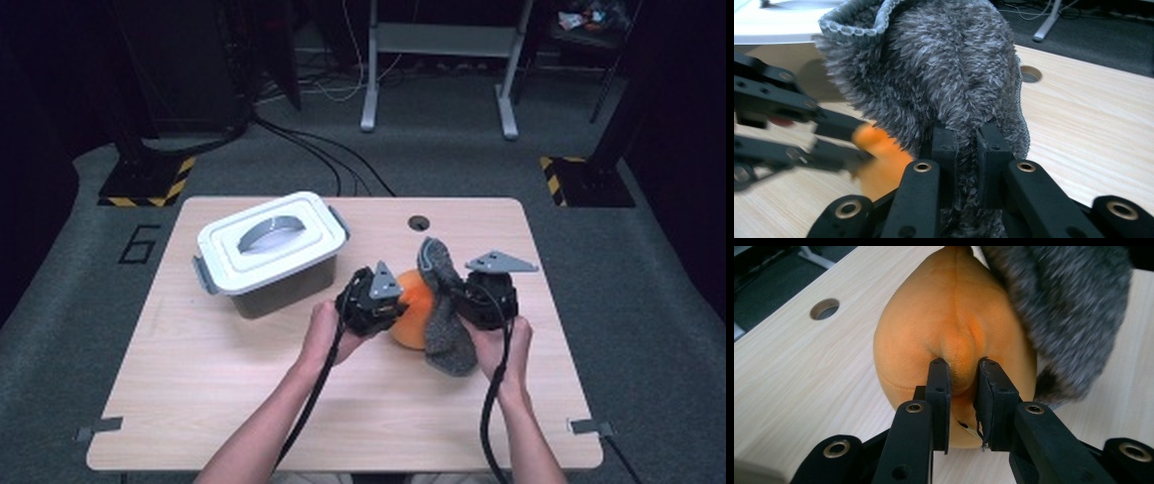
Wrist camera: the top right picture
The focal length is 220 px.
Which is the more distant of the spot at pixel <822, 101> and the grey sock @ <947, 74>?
The spot at pixel <822, 101>

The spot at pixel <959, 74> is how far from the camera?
9.2 centimetres

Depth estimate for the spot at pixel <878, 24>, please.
8.4 centimetres

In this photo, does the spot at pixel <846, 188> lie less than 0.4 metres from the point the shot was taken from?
Yes

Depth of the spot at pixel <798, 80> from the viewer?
39.1 centimetres

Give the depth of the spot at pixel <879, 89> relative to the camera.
9.0 centimetres

